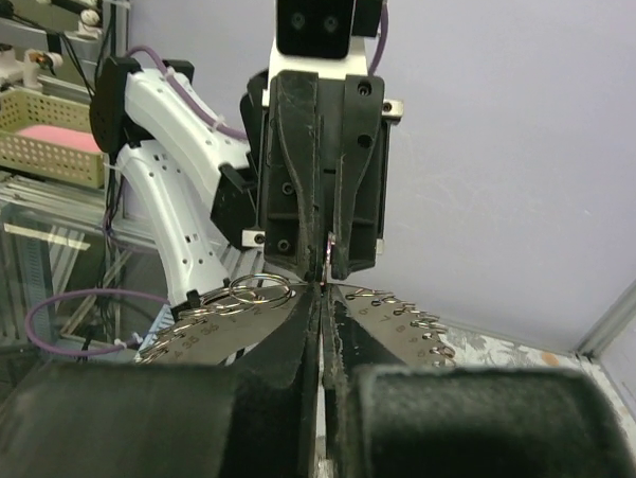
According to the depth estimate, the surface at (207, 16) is 60 centimetres from the camera.
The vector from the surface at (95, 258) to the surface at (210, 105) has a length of 34 centimetres.
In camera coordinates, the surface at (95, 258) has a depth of 74 centimetres.
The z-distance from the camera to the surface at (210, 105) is 67 centimetres.
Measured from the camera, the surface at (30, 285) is 65 centimetres away.
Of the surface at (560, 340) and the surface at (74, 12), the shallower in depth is the surface at (560, 340).
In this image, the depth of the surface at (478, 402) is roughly 3 centimetres.
